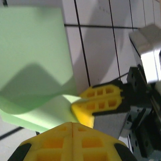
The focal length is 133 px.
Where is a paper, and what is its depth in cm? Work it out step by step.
Location: (22, 50)
Opposite edges: (9, 7), (36, 130)
Span in pixels = √((36 − 9)² + (130 − 7)²) = 126 px
Actual span ≈ 12.6 cm
Distance from the camera = focal length × actual span ÷ span in pixels = 133 × 12.6 ÷ 126 = 13.3 cm
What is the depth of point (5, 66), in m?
0.121
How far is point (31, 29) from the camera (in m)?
0.140
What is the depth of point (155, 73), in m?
0.108
